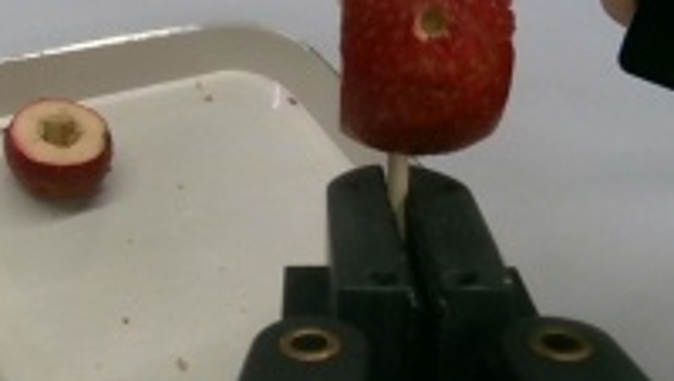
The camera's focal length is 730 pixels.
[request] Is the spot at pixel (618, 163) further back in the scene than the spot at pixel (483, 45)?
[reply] Yep
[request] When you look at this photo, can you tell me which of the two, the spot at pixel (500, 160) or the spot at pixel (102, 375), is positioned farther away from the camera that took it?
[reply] The spot at pixel (500, 160)
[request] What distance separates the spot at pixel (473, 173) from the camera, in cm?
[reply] 28.8 centimeters
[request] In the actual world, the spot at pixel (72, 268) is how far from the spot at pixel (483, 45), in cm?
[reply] 14.8 centimeters
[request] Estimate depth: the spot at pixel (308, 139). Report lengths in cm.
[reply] 26.4 centimeters
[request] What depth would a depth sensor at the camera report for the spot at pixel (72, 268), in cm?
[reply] 19.7 centimeters
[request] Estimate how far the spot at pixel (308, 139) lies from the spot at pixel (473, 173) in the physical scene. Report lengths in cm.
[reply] 6.9 centimeters
